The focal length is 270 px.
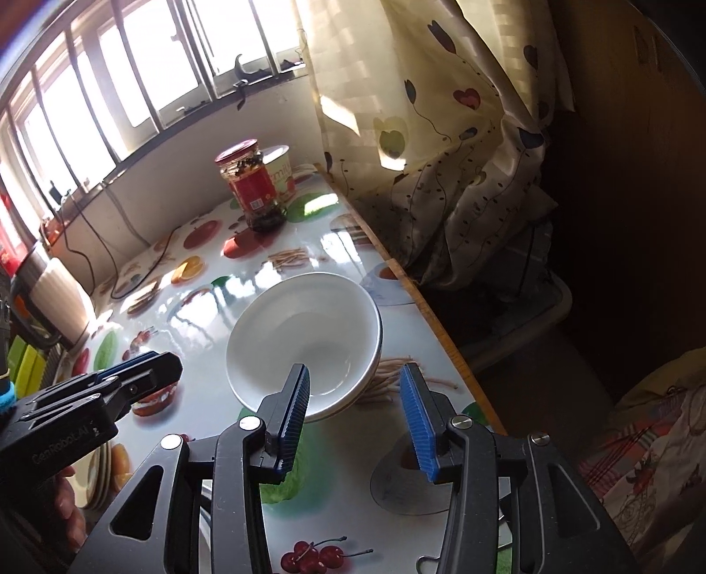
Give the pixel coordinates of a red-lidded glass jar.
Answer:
[254, 190]

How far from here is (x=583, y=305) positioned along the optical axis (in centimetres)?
59.5

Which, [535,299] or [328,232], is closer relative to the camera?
[328,232]

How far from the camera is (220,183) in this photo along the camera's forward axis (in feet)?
1.717

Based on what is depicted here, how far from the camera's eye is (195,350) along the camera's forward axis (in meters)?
0.269

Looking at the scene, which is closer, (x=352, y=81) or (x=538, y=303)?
(x=352, y=81)

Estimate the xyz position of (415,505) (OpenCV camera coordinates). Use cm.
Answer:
(4.1, 13.3, 13.6)

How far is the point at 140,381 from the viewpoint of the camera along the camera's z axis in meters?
0.106

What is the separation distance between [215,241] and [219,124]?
0.275 m

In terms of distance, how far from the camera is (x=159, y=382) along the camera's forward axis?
0.120m

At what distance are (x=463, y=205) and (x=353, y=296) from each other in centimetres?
31.4

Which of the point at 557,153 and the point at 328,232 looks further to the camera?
the point at 557,153

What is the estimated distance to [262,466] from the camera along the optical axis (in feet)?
0.210

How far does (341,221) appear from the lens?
350 mm

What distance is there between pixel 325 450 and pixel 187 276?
0.344 meters

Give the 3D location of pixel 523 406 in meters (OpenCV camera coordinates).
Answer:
(0.494, 0.307, 0.628)

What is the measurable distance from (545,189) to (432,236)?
474 millimetres

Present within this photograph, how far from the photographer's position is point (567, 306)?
53.0 centimetres
